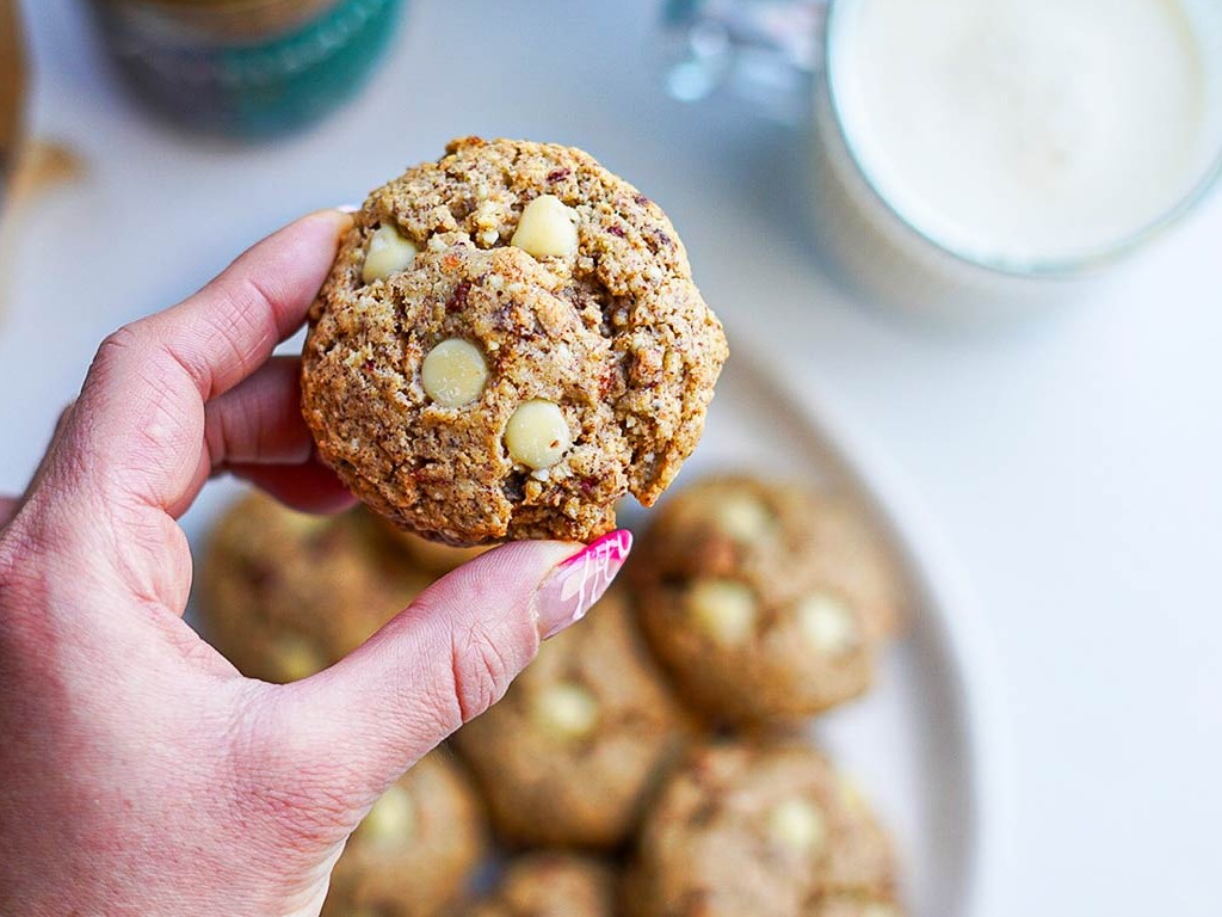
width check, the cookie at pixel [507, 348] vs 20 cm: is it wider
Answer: No
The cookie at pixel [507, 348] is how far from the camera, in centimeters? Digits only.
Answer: 30.2
